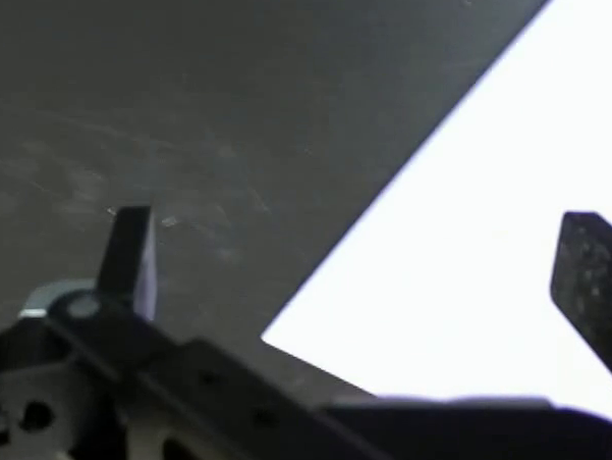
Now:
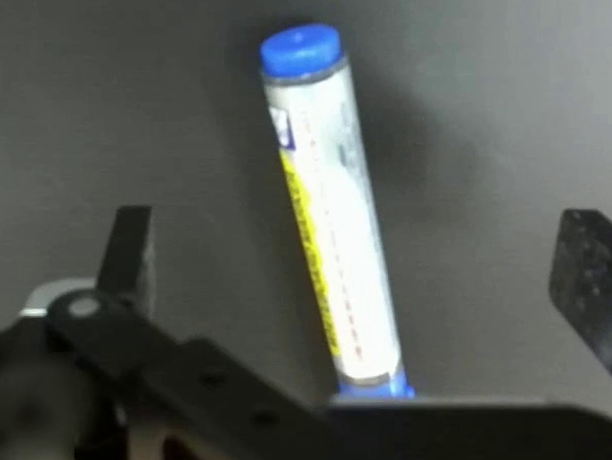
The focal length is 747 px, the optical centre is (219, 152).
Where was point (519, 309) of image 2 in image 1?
out of view
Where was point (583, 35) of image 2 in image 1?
out of view
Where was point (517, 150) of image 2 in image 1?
out of view
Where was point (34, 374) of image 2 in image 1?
on the gripper
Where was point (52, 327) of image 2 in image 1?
on the gripper
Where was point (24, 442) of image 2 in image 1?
on the gripper
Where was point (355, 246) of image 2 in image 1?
out of view
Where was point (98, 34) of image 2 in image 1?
out of view
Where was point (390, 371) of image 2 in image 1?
out of view
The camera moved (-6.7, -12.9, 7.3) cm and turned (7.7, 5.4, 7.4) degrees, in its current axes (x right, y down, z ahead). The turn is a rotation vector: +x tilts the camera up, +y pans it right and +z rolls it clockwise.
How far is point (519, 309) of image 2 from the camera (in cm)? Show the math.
In image 1: out of view, so can't triangulate
Depth by eye ~ 20.5 cm
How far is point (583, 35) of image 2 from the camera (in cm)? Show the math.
In image 1: out of view, so can't triangulate
Depth by eye ~ 17.1 cm
